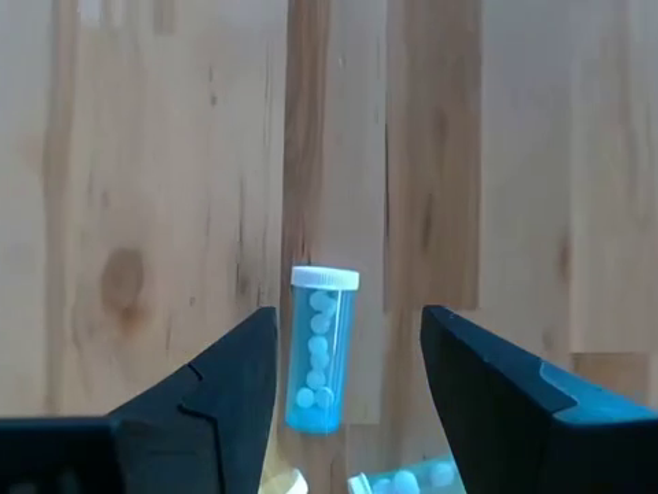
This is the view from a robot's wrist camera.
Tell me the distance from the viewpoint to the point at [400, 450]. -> 19.2 cm
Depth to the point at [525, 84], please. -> 20.5 cm
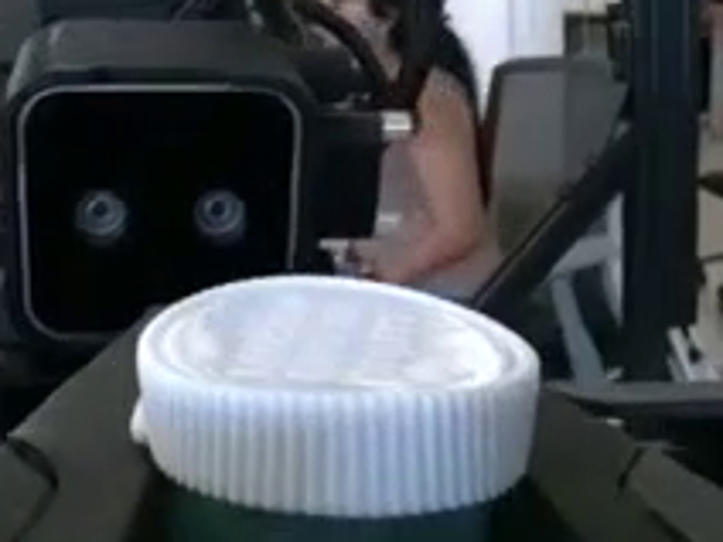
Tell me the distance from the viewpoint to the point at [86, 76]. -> 14.8 cm
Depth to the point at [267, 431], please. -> 7.1 cm
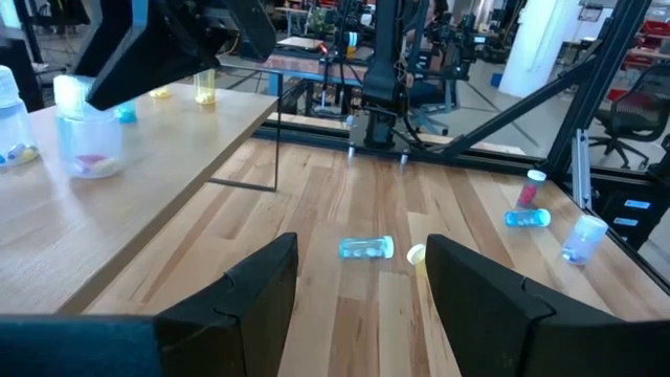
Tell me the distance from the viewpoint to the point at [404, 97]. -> 66.6 cm
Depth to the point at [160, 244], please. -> 39.5 cm
